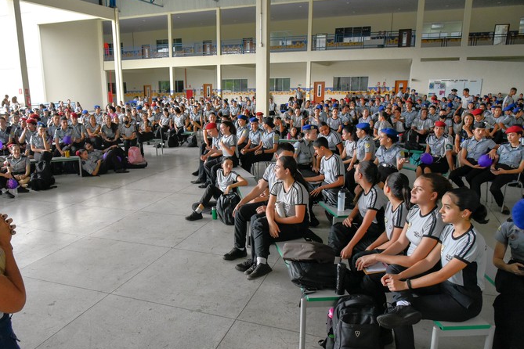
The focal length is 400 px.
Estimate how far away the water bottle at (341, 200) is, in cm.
462.1
